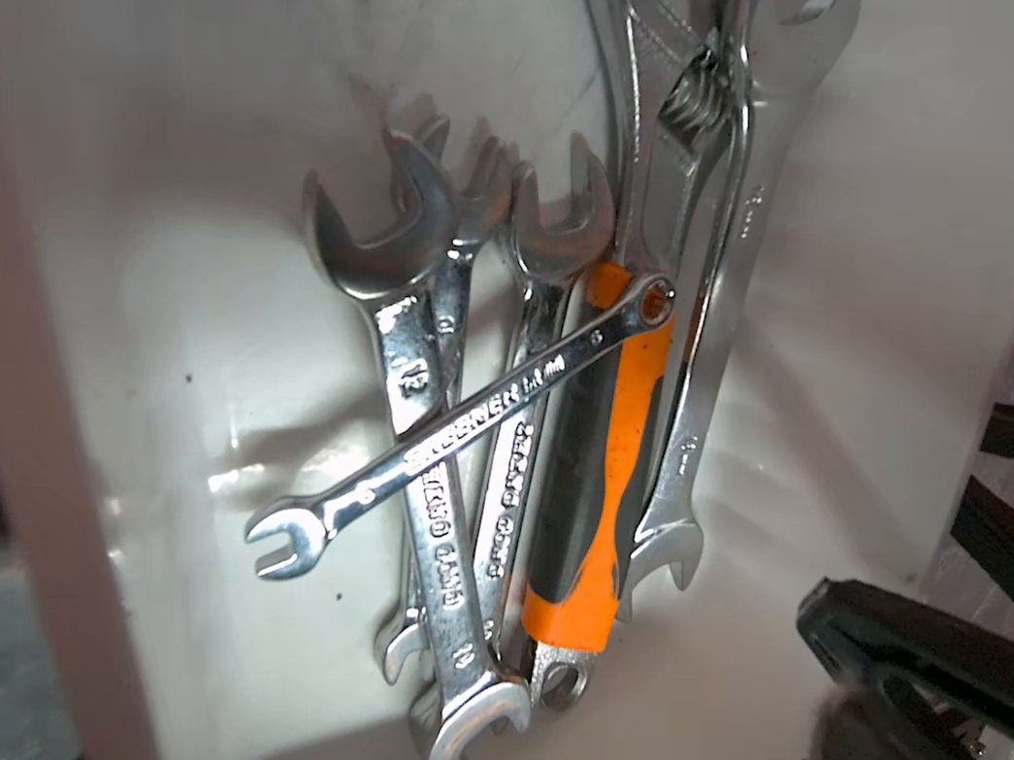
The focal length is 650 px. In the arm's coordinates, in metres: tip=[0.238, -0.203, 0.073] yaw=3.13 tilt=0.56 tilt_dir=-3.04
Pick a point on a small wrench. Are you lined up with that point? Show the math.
Small wrench: pixel (458, 428)
Spot straight below the gripper: (372, 520)
Error right in the picture ≈ 0.017 m
Error up in the picture ≈ 0.019 m
Picture right, in the arm's axes = (cos(yaw), sin(yaw)) = (cos(3.13), sin(3.13)) = (-1.000, 0.012)
Picture up, in the arm's axes = (-sin(yaw), cos(yaw)) = (-0.012, -1.000)
Move = error right * picture right + error up * picture up = 0.017 * (-1.000, 0.012) + 0.019 * (-0.012, -1.000) = (-0.017, -0.019) m
Target = tip + move = (0.238, -0.203) + (-0.017, -0.019) = (0.221, -0.222) m
Distance to move = sqrt((-0.017)^2 + (-0.019)^2) = 0.025 m
Lined up (within 0.02 m)? 0.025 >= 0.02, so no
